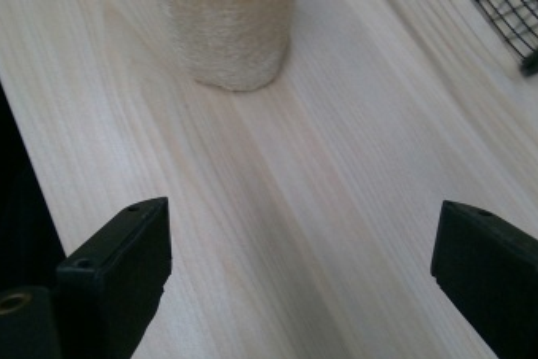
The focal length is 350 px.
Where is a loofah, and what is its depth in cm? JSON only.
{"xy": [229, 34], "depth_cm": 14.1}
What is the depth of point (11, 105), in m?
0.186
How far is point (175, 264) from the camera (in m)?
0.164
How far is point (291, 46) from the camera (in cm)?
18.2
